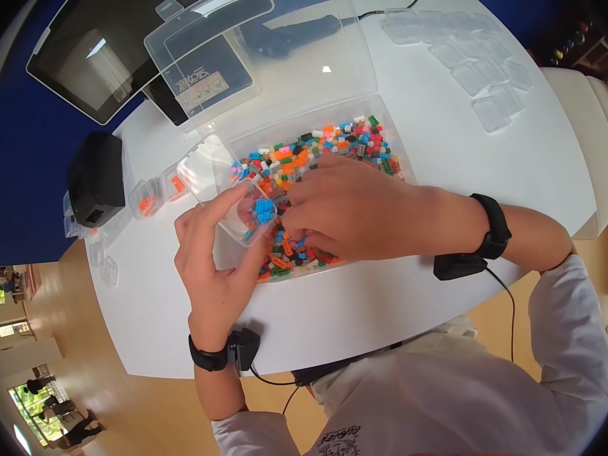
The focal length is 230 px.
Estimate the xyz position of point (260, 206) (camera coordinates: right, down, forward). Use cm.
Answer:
(-4.5, -2.3, 24.0)

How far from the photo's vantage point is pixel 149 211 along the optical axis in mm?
328

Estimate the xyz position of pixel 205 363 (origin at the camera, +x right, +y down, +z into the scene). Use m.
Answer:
(-0.123, 0.171, 0.237)

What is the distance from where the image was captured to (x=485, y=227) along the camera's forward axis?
0.162 m

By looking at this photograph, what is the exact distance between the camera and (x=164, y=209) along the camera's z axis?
1.154 feet

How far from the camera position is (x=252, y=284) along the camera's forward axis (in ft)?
0.757

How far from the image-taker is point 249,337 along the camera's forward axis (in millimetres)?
279

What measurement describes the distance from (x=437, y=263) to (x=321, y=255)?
5.42 inches

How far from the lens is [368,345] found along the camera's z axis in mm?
288

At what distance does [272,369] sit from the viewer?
30.8cm

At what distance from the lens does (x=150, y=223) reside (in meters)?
0.362

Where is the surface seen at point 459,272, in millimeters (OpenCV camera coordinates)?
(169, 48, 208)

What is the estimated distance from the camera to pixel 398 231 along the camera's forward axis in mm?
176

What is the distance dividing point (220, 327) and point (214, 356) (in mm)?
52
